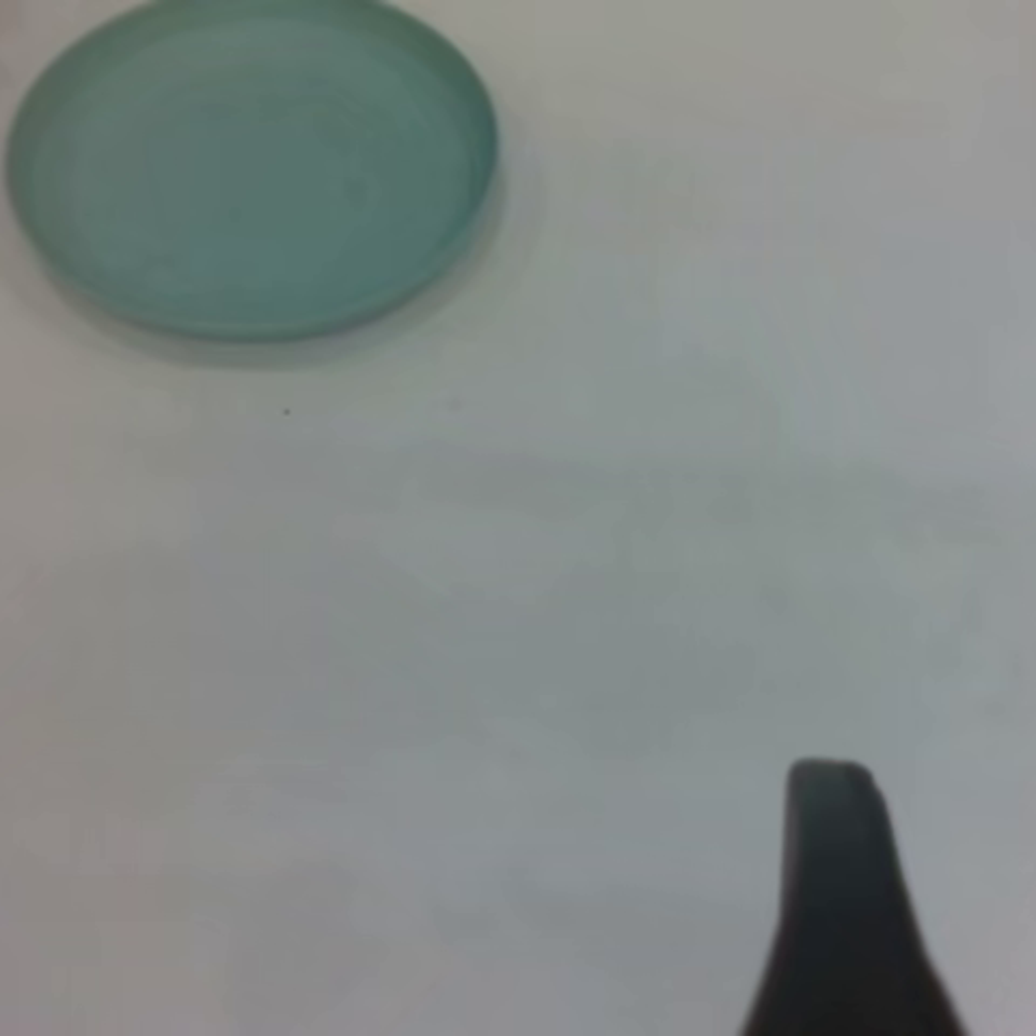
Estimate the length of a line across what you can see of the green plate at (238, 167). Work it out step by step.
Physical size ≈ 20.4 cm
Opposite edges: (7, 169), (493, 169)
Size in pixels = 493 - 7 = 486 px
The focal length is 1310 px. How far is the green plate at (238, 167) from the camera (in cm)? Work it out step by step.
Distance from the camera = focal length * physical size / size in pixels = 1310 * 20.4 / 486 = 55.0 cm
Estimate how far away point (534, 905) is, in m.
0.42
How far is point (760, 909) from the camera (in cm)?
42.6
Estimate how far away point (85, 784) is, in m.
0.43
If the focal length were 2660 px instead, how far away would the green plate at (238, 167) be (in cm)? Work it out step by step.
Distance from the camera = focal length * physical size / size in pixels = 2660 * 20.4 / 486 = 111.7 cm
